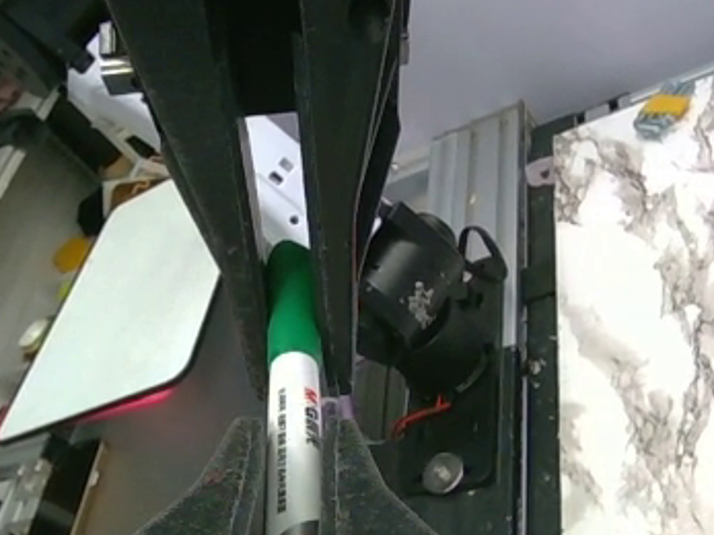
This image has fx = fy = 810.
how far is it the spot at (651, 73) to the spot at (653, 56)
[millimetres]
approximately 16 millimeters
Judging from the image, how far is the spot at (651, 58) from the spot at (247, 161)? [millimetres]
approximately 620 millimeters
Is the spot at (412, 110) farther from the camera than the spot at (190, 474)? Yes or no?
yes
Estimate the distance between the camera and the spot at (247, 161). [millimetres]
approximately 179 millimeters
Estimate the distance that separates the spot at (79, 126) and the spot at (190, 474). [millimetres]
approximately 2357 millimeters
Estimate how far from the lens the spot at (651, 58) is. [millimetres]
approximately 711 millimeters
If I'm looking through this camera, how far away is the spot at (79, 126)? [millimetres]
approximately 2787 millimeters
